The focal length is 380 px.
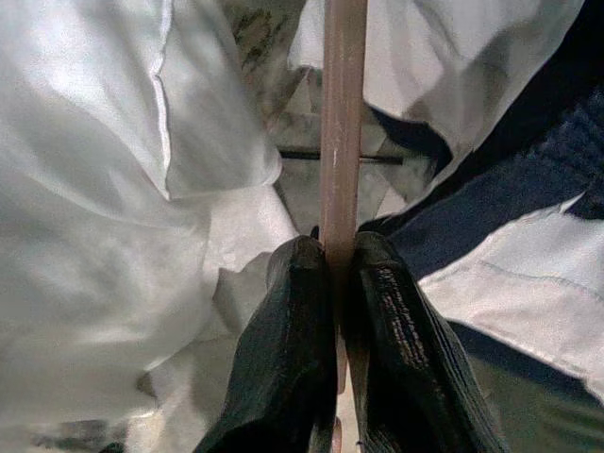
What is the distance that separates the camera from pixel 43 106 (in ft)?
0.79

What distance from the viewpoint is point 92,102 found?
25.4cm

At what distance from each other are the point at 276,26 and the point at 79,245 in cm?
81.8

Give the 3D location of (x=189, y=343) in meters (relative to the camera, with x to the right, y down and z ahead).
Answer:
(-0.215, 0.231, 0.723)

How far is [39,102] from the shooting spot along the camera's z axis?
0.24 metres

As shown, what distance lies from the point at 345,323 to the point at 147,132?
0.26 m

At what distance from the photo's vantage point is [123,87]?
259mm

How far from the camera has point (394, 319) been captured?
0.204ft

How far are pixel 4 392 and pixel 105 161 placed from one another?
0.886 ft

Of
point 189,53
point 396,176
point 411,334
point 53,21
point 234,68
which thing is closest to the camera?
point 411,334

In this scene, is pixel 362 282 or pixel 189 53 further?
pixel 189 53

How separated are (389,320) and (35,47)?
255mm

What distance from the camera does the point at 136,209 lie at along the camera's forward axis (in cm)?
35.4

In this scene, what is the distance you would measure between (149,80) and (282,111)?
0.66 metres

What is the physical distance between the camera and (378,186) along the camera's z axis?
82.4cm

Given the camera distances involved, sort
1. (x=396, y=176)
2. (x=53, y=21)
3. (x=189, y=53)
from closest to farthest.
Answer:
1. (x=53, y=21)
2. (x=189, y=53)
3. (x=396, y=176)

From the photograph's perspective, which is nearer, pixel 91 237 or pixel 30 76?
pixel 30 76

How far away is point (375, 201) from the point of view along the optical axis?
0.81 m

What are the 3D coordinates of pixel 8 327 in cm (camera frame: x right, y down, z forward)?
(-26.3, 9.5, 33.9)

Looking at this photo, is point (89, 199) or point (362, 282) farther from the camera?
point (89, 199)

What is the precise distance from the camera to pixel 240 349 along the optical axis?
6.4 cm

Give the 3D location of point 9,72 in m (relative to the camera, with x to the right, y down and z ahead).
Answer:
(-0.167, -0.086, 0.216)

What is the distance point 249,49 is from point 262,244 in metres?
0.54
